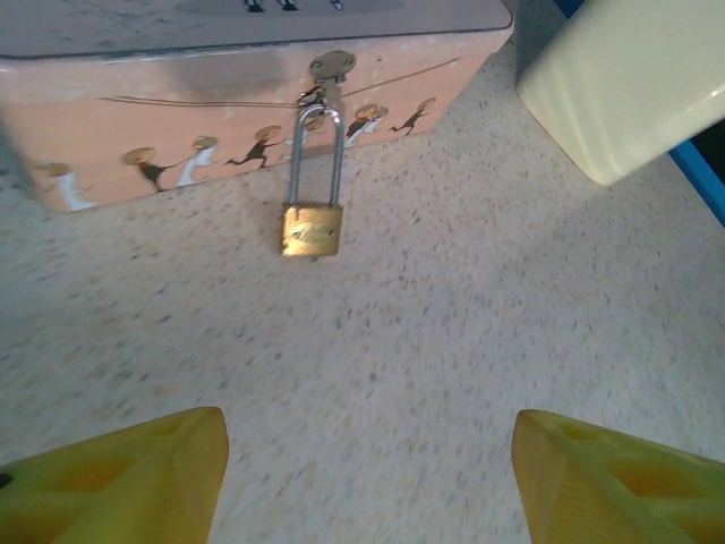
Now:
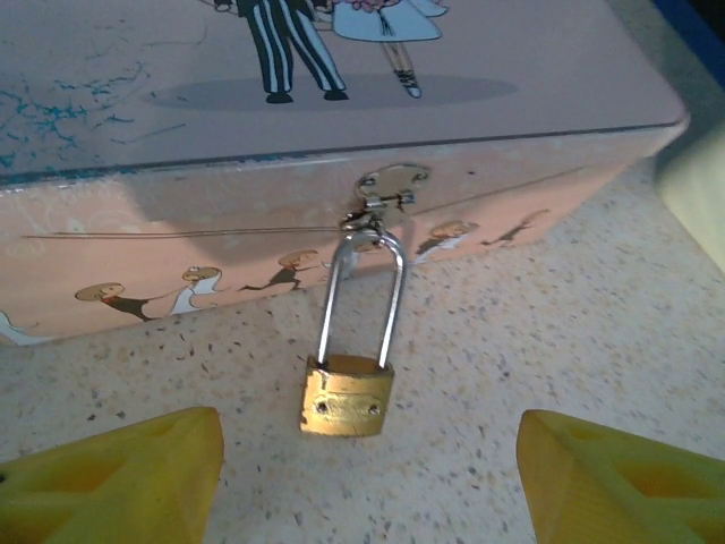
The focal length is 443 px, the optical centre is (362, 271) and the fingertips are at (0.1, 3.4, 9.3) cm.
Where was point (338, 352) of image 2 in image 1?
[302, 200]
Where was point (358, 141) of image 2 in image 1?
[309, 36]
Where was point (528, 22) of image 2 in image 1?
out of view
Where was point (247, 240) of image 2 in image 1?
[238, 113]
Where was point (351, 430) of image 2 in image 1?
[318, 249]
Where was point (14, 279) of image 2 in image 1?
[84, 140]
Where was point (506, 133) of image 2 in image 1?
[399, 32]
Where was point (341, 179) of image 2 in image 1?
[300, 61]
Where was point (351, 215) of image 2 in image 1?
[305, 93]
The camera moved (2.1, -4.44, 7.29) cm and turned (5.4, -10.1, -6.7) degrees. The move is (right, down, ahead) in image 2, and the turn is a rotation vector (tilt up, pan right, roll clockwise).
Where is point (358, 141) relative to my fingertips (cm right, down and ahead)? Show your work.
In image 1: (309, 36)
Lens distortion: small
Corrected for the turn = (309, 36) rotated by (-5.4, 10.1, 6.7) degrees = (412, 87)
Parallax in x = 412 - 358 = 54 px
Pixels from centre = 412 - 362 = 50 px
Depth = (focal length * move right - pixels from centre * move ahead) / parallax = (443 * 2.1 - 50 * 7.29) / 54 = (930.3 - 364.5) / 54 = 565.8 / 54 = 10.5 cm
Right of the camera = (x - centre x) * depth / focal length = (358 - 362) * 10.5 / 443 = -0.1 cm
Down from the camera = (y - centre y) * depth / focal length = (141 - 271) * 10.5 / 443 = -3.1 cm
From the fingertips = (right, down, depth) - fingertips = (-0.1, -3.1, 10.5) - (0.1, 3.4, 9.3) = (-0.2, -6.5, 1.2) cm
Is that point where the fingertips would close? no
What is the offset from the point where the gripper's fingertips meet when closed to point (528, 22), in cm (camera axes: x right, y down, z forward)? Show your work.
In image 1: out of view, so can't triangulate
Estimated depth ≈ 15.4 cm
Right of the camera ≈ 5.9 cm
Down from the camera ≈ -8.8 cm
From the fingertips = (right, down, depth) - fingertips = (5.9, -8.8, 15.4) - (0.1, 3.4, 9.3) = (5.8, -12.2, 6.1) cm
Is that point where the fingertips would close? no
